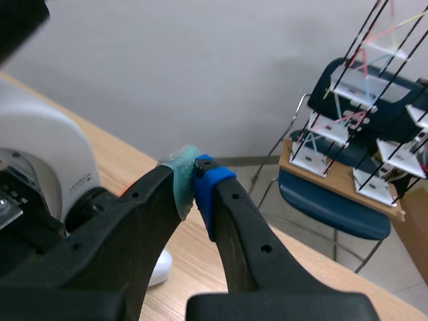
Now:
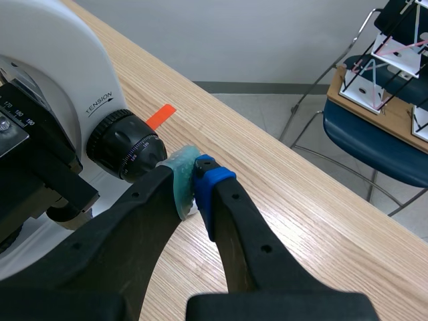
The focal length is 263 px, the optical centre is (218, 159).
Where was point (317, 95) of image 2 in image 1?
[272, 165]
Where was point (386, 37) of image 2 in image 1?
[317, 114]
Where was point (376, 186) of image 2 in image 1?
[339, 244]
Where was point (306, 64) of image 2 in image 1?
[258, 139]
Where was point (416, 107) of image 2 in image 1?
[354, 169]
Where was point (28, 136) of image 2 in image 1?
[22, 212]
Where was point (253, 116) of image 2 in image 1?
hidden
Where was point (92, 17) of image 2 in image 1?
[66, 111]
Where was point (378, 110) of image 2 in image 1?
[324, 174]
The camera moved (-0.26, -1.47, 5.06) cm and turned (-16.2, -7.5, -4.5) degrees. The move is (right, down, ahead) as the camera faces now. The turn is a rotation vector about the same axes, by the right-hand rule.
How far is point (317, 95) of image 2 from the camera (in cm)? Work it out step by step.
In image 1: (272, 165)
Lens distortion: small
Without the rotation = (272, 165) rotated by (16.2, 7.5, 4.5) degrees = (314, 94)
Parallax in x = 314 - 317 = -3 px, too small to triangulate
Depth by eye ≈ 162.5 cm
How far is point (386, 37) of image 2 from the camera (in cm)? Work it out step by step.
In image 1: (317, 114)
Lens distortion: small
Without the rotation = (317, 114) rotated by (16.2, 7.5, 4.5) degrees = (378, 36)
Parallax in x = 378 - 386 = -8 px, too small to triangulate
Depth by eye ≈ 84.3 cm
